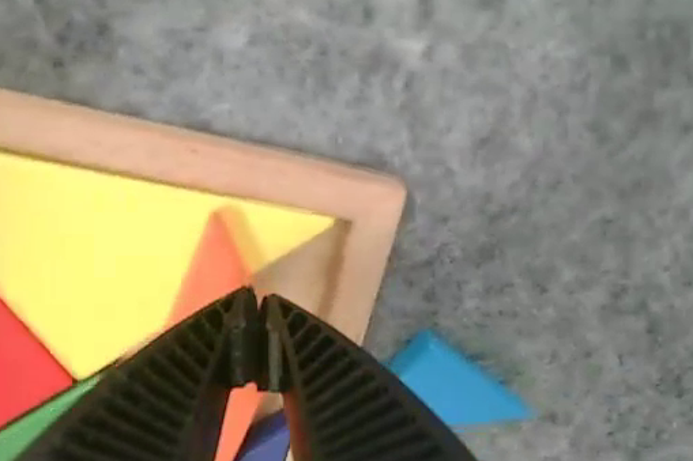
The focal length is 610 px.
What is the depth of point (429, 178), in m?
0.144
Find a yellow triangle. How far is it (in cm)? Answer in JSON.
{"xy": [86, 249], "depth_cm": 14.1}
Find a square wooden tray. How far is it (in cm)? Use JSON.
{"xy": [334, 274], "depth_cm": 14.6}
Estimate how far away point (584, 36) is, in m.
0.137
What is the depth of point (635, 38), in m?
0.137
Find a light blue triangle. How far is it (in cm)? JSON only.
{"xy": [455, 388], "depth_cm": 15.2}
